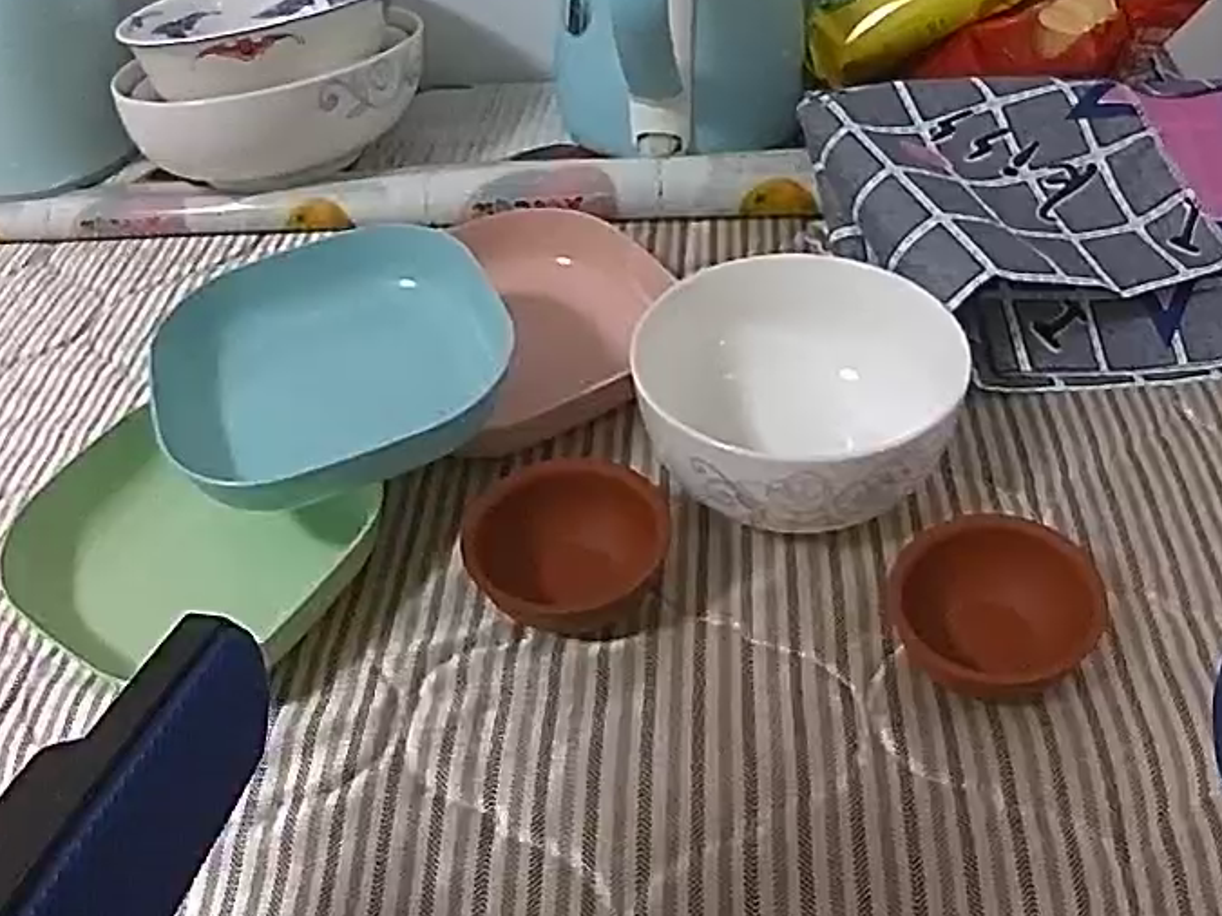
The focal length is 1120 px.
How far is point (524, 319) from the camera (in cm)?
51.4
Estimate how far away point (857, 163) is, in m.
0.51
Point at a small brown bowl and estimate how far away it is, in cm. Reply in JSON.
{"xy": [996, 607], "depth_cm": 36.9}
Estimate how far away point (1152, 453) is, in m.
0.44
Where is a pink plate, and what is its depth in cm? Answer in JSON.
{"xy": [574, 279], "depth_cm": 53.1}
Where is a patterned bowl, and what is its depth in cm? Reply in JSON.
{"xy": [806, 386], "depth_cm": 44.4}
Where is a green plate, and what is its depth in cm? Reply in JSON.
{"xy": [122, 549], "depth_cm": 38.9}
